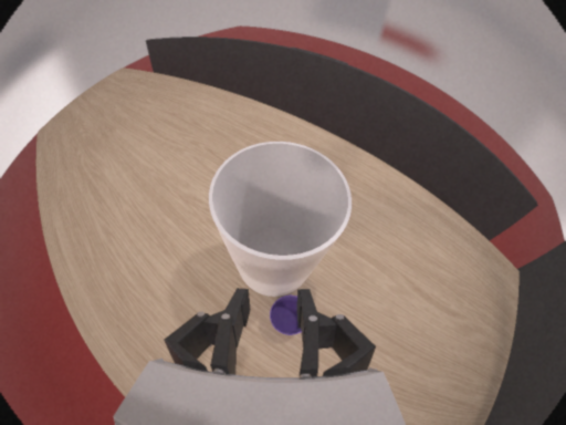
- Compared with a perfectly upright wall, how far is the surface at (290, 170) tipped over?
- approximately 0 degrees
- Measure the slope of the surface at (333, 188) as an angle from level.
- approximately 90 degrees
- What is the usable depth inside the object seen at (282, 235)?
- approximately 6.2 inches
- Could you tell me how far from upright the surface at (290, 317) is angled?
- approximately 90 degrees
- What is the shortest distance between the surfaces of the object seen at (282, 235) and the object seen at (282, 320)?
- approximately 0.2 inches
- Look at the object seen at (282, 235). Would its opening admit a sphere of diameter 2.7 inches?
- yes
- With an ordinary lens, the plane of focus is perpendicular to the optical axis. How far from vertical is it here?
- approximately 59 degrees
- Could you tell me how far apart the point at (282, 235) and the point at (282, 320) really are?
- approximately 4.7 inches
